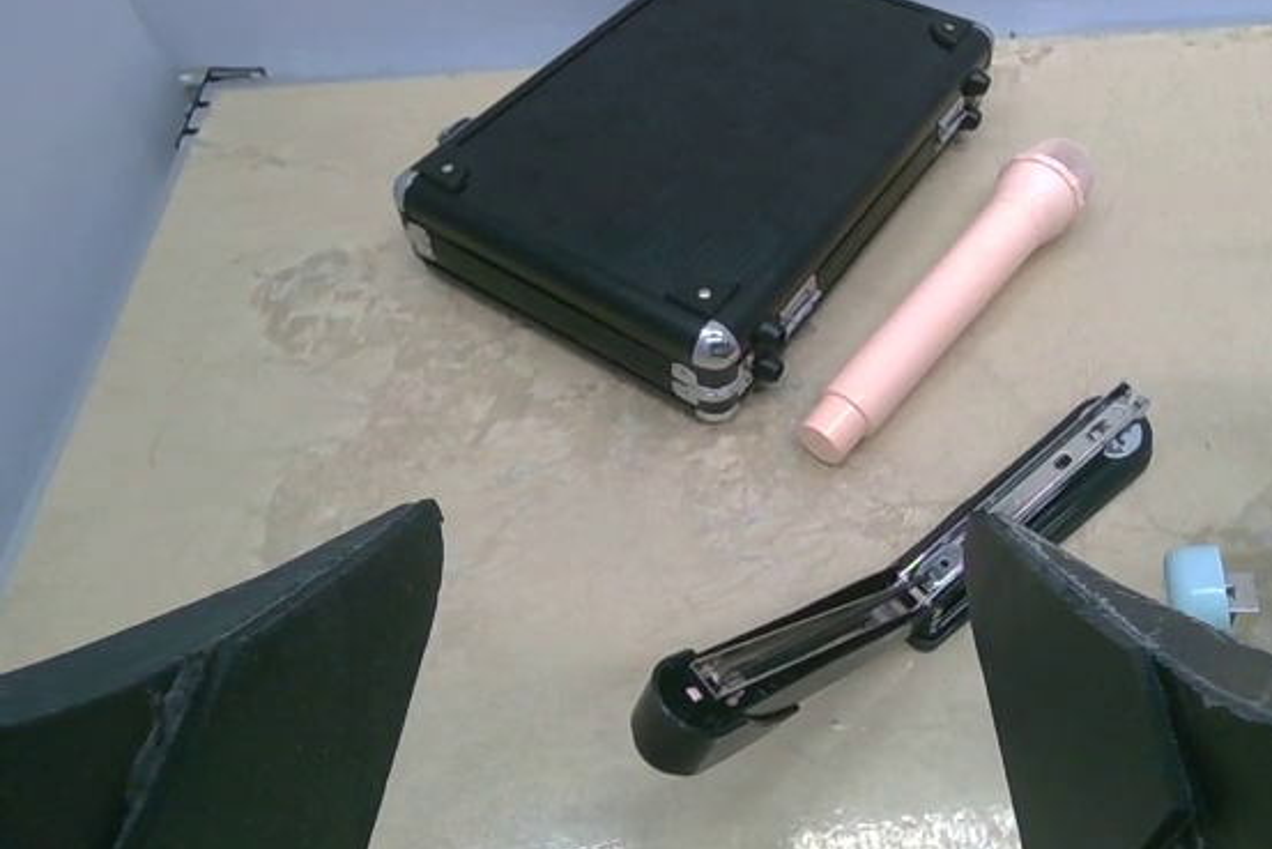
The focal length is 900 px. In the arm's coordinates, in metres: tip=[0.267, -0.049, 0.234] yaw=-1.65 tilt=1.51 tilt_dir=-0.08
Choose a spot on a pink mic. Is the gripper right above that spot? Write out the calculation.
Pink mic: pixel (1045, 182)
Going straight down, the gripper lands at: (732, 767)
Gap right in the image ≈ 0.161 m
Gap up in the image ≈ 0.300 m
Image right, in the arm's axes = (cos(yaw), sin(yaw)) = (cos(-1.65), sin(-1.65)) = (-0.079, -0.997)
Image up, in the arm's axes = (-sin(yaw), cos(yaw)) = (0.997, -0.079)
Move = gap right * image right + gap up * image up = 0.161 * (-0.079, -0.997) + 0.300 * (0.997, -0.079) = (0.286, -0.184) m
New position = tip + move = (0.267, -0.049) + (0.286, -0.184) = (0.553, -0.233) m
Length of the move = sqrt(0.286^2 + (-0.184)^2) = 0.340 m
Lined up (within 0.02 m)? 0.340 >= 0.02, so no
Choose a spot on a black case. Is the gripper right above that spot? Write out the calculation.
Black case: pixel (668, 194)
Going straight down, the gripper lands at: (732, 767)
Gap right in the image ≈ -0.034 m
Gap up in the image ≈ 0.272 m
Image right, in the arm's axes = (cos(yaw), sin(yaw)) = (cos(-1.65), sin(-1.65)) = (-0.079, -0.997)
Image up, in the arm's axes = (-sin(yaw), cos(yaw)) = (0.997, -0.079)
Move = gap right * image right + gap up * image up = -0.034 * (-0.079, -0.997) + 0.272 * (0.997, -0.079) = (0.274, 0.012) m
New position = tip + move = (0.267, -0.049) + (0.274, 0.012) = (0.541, -0.037) m
Length of the move = sqrt(0.274^2 + 0.012^2) = 0.274 m
Lined up (within 0.02 m)? 0.274 >= 0.02, so no
